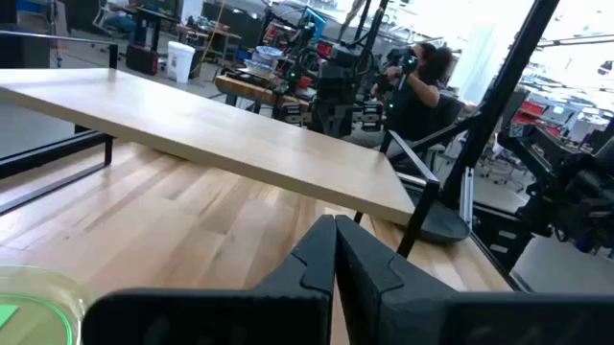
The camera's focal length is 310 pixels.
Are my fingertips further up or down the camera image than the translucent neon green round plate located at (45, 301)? up
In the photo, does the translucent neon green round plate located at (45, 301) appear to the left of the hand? yep
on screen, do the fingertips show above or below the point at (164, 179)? below
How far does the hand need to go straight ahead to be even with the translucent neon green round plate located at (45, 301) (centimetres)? 10.6 cm
